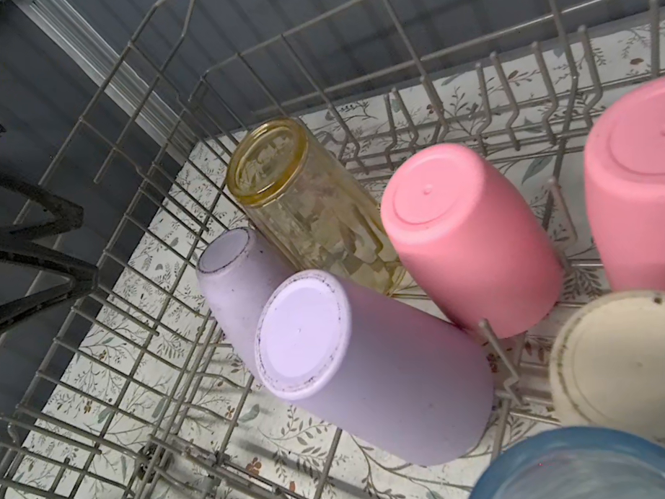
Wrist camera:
Which of the lilac cup at [357, 358] and the dish rack is the camera farther from? Of the two, the lilac cup at [357, 358] and the dish rack, the farther is the dish rack.
Tell me how wide the lilac cup at [357, 358] is. The breadth of the lilac cup at [357, 358] is about 2.6 in.
